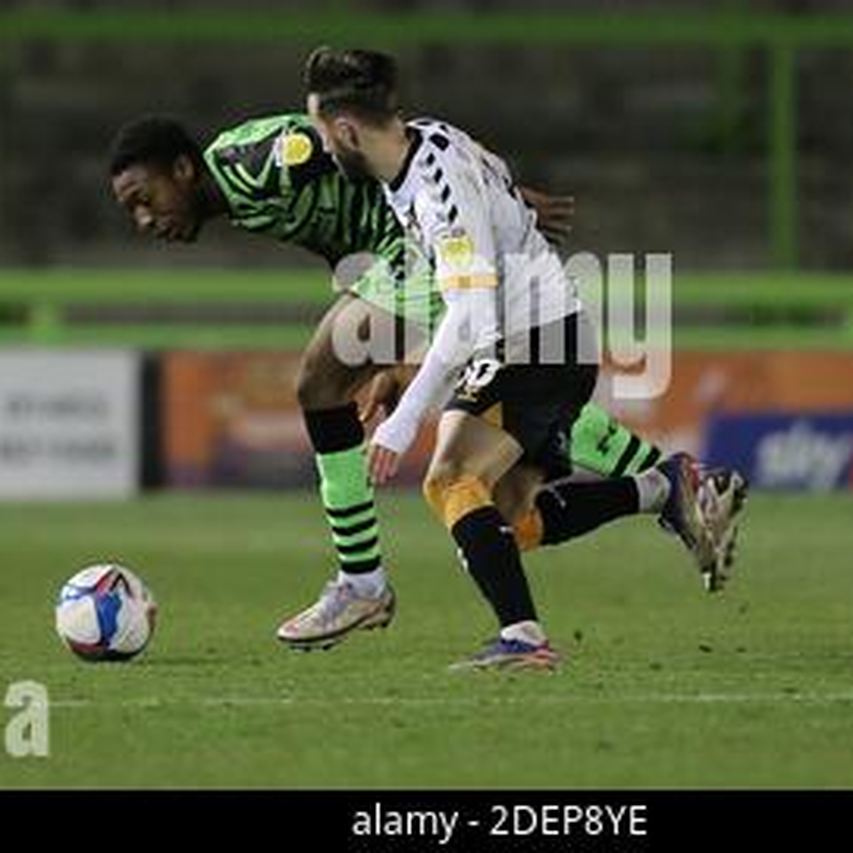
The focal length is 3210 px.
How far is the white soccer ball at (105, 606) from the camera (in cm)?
914.1
